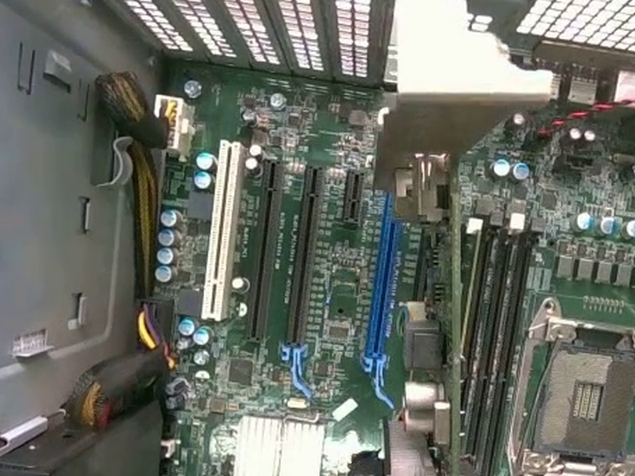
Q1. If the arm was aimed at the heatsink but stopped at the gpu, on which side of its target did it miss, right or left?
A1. Right.

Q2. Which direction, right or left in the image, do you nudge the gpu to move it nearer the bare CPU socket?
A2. Right.

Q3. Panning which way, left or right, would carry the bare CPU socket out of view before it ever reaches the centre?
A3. Left.

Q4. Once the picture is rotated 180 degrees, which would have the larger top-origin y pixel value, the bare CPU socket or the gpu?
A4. The gpu.

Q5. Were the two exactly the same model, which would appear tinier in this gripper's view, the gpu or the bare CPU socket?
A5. The bare CPU socket.

